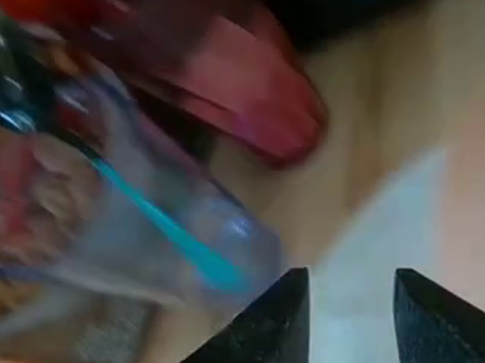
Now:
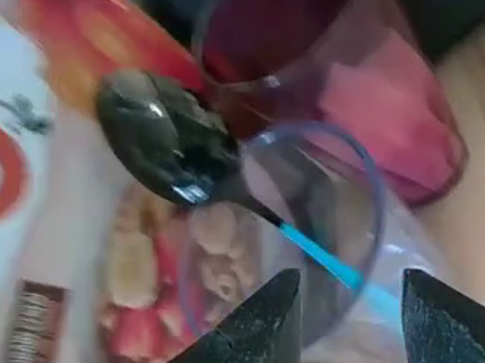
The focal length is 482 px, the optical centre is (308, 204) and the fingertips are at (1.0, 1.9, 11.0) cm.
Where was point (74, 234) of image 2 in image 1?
out of view
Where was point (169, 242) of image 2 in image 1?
[5, 152]
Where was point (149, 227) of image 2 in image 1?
out of view
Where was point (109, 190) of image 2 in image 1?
out of view
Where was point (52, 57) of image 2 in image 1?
out of view
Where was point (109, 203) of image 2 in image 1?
out of view
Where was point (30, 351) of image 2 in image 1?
out of view
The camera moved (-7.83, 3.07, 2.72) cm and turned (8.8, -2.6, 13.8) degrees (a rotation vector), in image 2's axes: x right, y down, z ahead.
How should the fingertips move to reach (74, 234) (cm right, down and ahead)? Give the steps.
Same point in image 1: out of view, so can't triangulate
Estimated depth ~ 19.3 cm
Right of the camera = (x - centre x) * depth / focal length = (74 - 308) * 19.3 / 482 = -9.4 cm
Down from the camera = (y - centre y) * depth / focal length = (234 - 204) * 19.3 / 482 = 1.2 cm
From the fingertips = (right, down, depth) - fingertips = (-9.4, 1.2, 19.3) - (1.0, 1.9, 11.0) = (-10.4, -0.7, 8.3) cm
Is that point where the fingertips would close? no
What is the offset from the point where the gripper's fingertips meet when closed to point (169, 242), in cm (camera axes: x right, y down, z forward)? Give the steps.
Same point in image 1: (5, 152)
Lens distortion: small
With the camera's turn undone = (5, 152) rotated by (-8.8, 2.6, -13.8) degrees = (38, 296)
Disparity in x = 38 - 169 = -131 px
Pixels from centre = 38 - 308 = -270 px
Depth = (focal length * move right - pixels from centre * move ahead) / disparity = (482 * (-7.83) - (-270) * 2.72) / (-131) = (-3774.06 - (-734.4)) / (-131) = -3039.66 / (-131) = 23.2 cm
Right of the camera = (x - centre x) * depth / focal length = (169 - 308) * 23.2 / 482 = -6.7 cm
Down from the camera = (y - centre y) * depth / focal length = (242 - 204) * 23.2 / 482 = 1.8 cm
From the fingertips = (right, down, depth) - fingertips = (-6.7, 1.8, 23.2) - (1.0, 1.9, 11.0) = (-7.7, -0.1, 12.2) cm
Is that point where the fingertips would close? no
